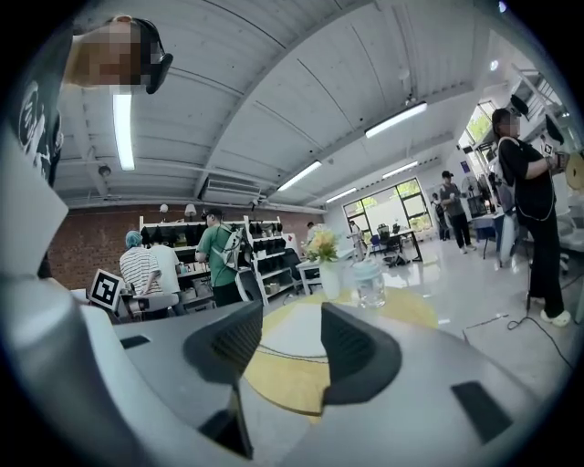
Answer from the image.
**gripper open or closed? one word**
Open

**Which is farther out, the surface at (272, 236) or the bag located at (290, 339)?**
The surface at (272, 236) is more distant.

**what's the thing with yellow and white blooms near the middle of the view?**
It's a bunch of flowers in a white vase.

**Of the surface at (307, 150) and the surface at (417, 189), is the latter farther from the camera?**
yes

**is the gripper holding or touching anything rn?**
No, nothing

